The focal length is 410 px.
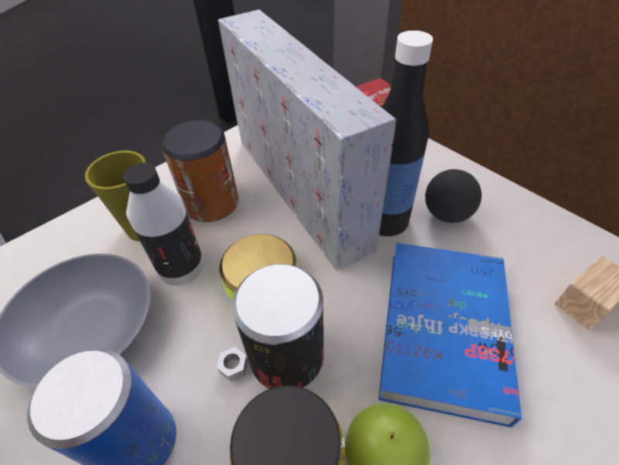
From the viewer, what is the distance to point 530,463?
13.55 inches

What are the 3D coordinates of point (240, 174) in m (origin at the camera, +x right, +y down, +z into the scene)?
(-0.101, -0.084, 0.597)

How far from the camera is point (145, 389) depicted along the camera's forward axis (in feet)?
1.014

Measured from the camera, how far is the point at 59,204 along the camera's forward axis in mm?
1843

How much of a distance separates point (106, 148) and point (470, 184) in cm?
207.6

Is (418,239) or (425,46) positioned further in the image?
(418,239)

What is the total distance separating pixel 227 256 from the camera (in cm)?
45.4

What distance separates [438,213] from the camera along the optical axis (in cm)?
49.5

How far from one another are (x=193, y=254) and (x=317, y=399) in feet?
0.785

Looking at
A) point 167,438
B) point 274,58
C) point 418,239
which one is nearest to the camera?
point 167,438

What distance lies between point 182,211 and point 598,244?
48.5 cm

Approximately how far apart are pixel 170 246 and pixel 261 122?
194mm

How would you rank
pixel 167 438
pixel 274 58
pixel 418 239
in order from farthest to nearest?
pixel 418 239 > pixel 274 58 > pixel 167 438

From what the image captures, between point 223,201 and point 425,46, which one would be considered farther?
point 223,201

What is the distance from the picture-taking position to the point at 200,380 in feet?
1.309

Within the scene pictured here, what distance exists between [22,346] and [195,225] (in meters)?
0.223

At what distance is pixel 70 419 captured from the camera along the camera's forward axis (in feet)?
0.854

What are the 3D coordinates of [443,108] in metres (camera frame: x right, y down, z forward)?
(0.286, -0.264, 0.872)

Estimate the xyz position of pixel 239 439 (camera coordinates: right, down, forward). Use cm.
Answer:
(-4.5, 13.3, 26.4)

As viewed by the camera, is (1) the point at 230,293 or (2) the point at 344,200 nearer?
(2) the point at 344,200

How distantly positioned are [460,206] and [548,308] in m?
0.143

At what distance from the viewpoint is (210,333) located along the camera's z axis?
0.431 m

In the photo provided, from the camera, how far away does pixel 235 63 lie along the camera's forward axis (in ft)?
1.677
